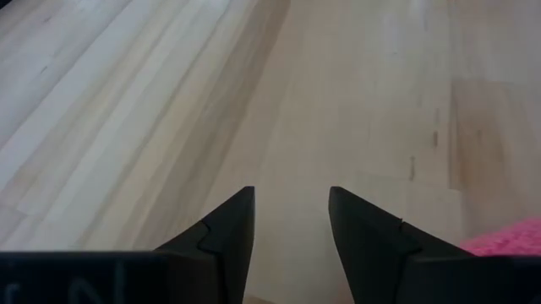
the point at (477, 19) to the point at (287, 236) straight line (metres) ... 0.192
depth reading for the point at (280, 114) (metres) ... 0.156
more distant: the point at (310, 16) or the point at (287, 236) ... point at (310, 16)
the point at (505, 78) z-depth (metres) ... 0.153
less depth (the point at (45, 198) vs the point at (477, 19)) ... point at (45, 198)
the point at (496, 203) depth value (metres) ... 0.119
dist the point at (496, 203) to the point at (310, 16) (metres) ... 0.164
